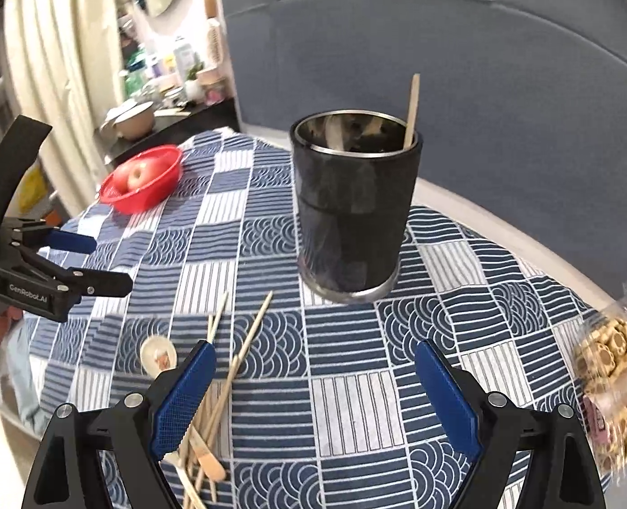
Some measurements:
Going straight from the red basket near (146, 190) to the black utensil holder near (353, 204) covers 342 mm.
From where the picture was taken, the point at (344, 162) is about 172 mm away.
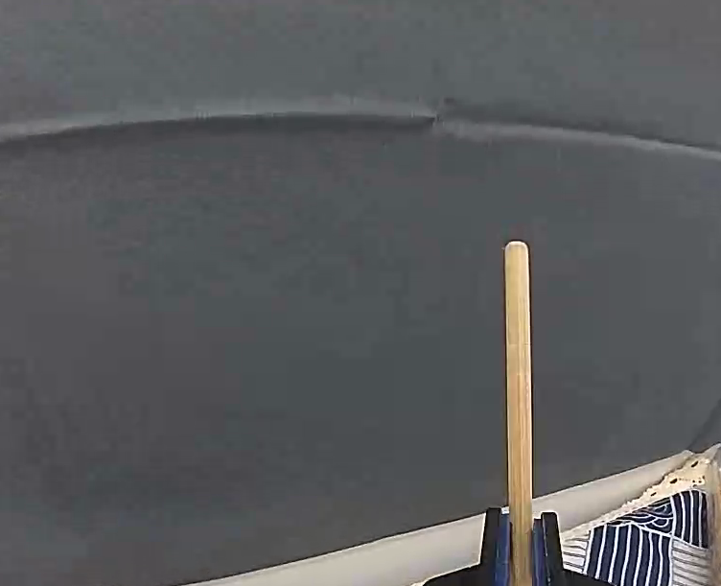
Going straight from the point at (454, 461) to the grey cloth backdrop near (326, 144) covers 241 mm.
From where the picture was taken, the point at (634, 398) is about 421 mm away.
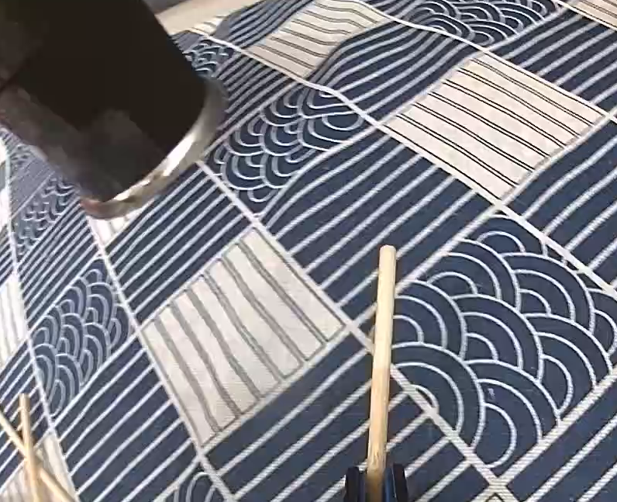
Going straight from the point at (88, 198) to the black cylindrical holder near (71, 73) covers 92 mm.
From where the picture was taken, the black cylindrical holder near (71, 73) is about 202 mm away.
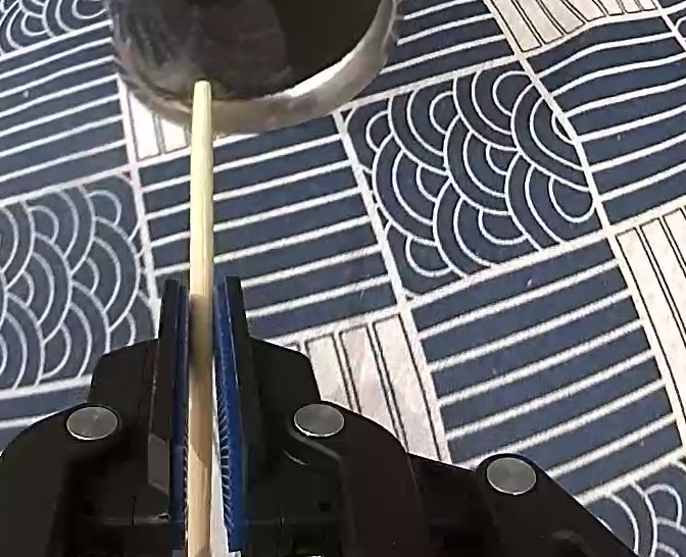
Going straight from the point at (684, 150) to the point at (259, 546) covers 196 mm.
From where the picture was taken, the point at (184, 59) is about 185 mm away.
